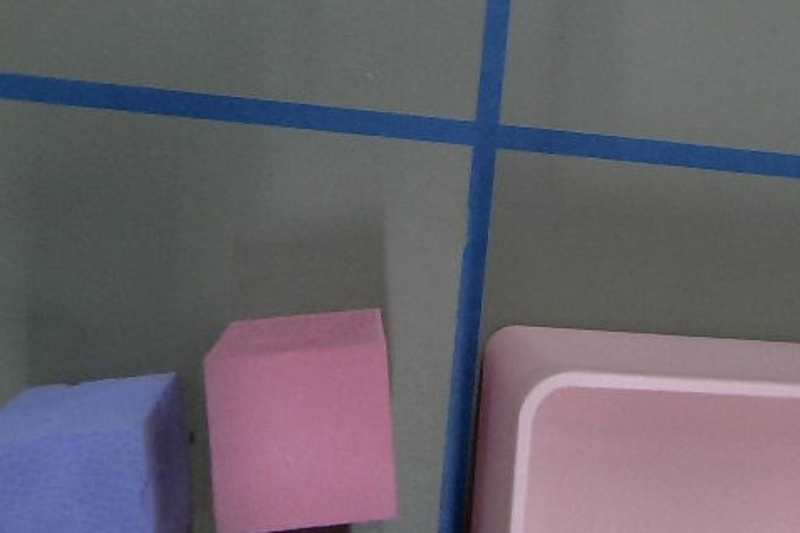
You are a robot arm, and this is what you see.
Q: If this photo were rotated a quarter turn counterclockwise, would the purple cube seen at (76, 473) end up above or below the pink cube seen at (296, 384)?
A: Below.
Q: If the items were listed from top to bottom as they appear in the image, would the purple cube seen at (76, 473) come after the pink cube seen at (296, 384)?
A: Yes.
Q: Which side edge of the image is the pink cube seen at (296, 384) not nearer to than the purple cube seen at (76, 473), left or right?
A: Left.
